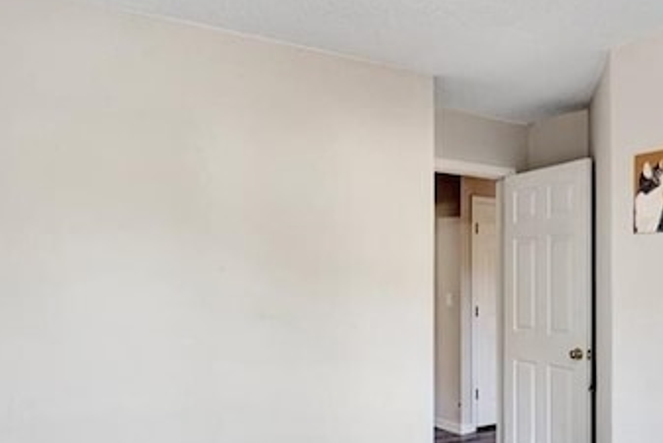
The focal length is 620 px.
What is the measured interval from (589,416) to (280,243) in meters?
2.02

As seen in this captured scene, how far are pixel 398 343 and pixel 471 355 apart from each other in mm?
2181

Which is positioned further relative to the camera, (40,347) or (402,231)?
(402,231)

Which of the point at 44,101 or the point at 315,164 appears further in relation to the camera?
the point at 315,164

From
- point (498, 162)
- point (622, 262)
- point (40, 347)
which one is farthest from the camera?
point (498, 162)

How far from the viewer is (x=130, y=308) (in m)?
2.56

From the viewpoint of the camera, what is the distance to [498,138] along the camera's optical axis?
13.7 ft

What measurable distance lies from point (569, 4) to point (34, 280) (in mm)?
2341

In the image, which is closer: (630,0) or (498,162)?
(630,0)

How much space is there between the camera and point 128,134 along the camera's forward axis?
2625mm

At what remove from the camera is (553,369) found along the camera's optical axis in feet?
11.9

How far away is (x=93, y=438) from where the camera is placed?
2.45 m

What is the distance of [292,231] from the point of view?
293 cm

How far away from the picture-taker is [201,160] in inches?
109

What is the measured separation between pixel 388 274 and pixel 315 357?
573 millimetres

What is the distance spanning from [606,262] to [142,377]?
2291 mm

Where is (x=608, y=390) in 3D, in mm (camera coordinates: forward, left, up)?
(2912, -1369, -835)

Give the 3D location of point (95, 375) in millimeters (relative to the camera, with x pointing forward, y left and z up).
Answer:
(2468, 928, -613)

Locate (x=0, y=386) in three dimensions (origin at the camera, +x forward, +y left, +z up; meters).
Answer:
(2.32, 1.21, -0.62)

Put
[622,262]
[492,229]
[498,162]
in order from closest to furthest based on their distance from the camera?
[622,262] → [498,162] → [492,229]

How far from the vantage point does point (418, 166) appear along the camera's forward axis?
3.28 m

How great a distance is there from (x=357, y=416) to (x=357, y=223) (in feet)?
3.15

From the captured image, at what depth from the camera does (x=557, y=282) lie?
3.63 m
